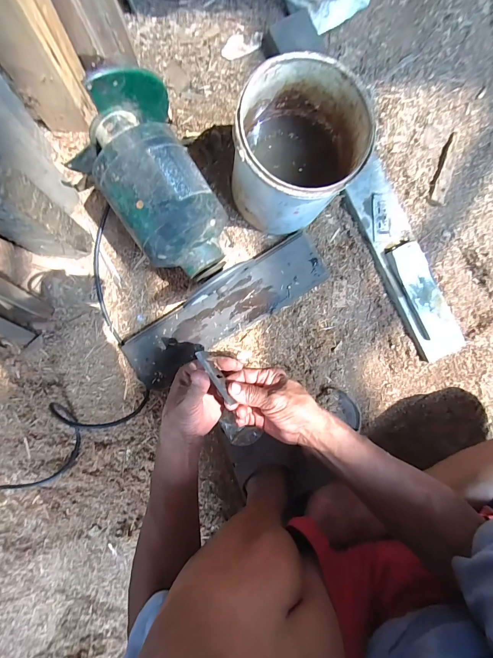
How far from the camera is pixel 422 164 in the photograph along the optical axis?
58.1 cm

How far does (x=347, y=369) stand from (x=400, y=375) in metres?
0.10

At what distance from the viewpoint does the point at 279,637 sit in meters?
0.21

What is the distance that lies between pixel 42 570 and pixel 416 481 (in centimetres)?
64.6

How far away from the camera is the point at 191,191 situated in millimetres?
381

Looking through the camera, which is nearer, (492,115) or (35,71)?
(35,71)

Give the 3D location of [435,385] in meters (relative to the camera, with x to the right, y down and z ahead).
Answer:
(0.365, 0.109, 0.585)

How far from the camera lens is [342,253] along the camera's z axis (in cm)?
57.0

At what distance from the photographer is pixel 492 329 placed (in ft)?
1.90

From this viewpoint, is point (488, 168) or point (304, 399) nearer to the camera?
point (304, 399)

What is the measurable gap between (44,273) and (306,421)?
516 mm

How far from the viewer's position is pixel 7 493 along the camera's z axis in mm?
536

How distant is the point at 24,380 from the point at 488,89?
1041 millimetres

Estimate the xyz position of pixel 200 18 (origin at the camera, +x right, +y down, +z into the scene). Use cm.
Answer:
(-8.4, -56.7, 55.5)

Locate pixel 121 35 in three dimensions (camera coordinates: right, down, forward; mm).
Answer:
(-190, -445, 460)

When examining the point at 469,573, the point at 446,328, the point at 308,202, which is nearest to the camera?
the point at 469,573

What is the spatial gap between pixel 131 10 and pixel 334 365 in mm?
760

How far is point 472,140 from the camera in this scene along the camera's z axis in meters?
0.59

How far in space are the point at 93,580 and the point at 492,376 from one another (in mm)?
848

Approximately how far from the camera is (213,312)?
53.2 centimetres

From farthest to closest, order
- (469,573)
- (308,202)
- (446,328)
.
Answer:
(446,328), (308,202), (469,573)

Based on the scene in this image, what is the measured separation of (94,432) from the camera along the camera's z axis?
572 millimetres
